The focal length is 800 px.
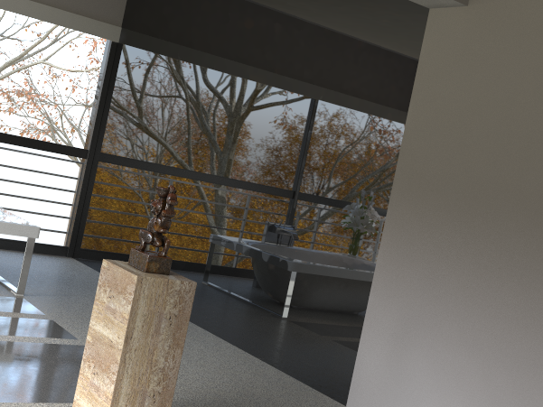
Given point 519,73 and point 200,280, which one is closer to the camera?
point 519,73

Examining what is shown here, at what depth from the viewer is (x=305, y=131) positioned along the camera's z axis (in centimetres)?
530

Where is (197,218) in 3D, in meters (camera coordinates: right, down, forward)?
(-0.57, 0.12, 6.16)

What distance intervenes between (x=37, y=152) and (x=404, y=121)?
583cm

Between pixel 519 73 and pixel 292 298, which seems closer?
pixel 519 73

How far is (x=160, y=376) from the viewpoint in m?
3.32

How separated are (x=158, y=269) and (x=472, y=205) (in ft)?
5.67

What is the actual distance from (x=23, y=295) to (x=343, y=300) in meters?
2.34

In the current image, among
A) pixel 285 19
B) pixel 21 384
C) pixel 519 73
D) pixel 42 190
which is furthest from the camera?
pixel 42 190

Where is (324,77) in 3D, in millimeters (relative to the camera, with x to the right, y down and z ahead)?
(345, -823, 5225)

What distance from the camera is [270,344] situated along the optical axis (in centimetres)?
527

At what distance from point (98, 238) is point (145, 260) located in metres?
4.27

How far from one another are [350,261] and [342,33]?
1.47 m

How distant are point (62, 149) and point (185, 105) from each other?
5.60ft

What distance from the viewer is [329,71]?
5.20 metres

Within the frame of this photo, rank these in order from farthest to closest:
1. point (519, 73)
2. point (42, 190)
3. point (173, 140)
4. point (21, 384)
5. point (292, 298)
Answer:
point (42, 190), point (173, 140), point (292, 298), point (519, 73), point (21, 384)

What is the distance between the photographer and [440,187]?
14.3ft

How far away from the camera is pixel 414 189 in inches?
177

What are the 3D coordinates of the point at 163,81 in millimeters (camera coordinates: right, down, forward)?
(-946, -1066, 6914)

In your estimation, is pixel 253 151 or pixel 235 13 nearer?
pixel 253 151

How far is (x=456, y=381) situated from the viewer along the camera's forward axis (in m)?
4.11

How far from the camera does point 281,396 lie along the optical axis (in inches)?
180

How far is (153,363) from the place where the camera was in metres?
3.29
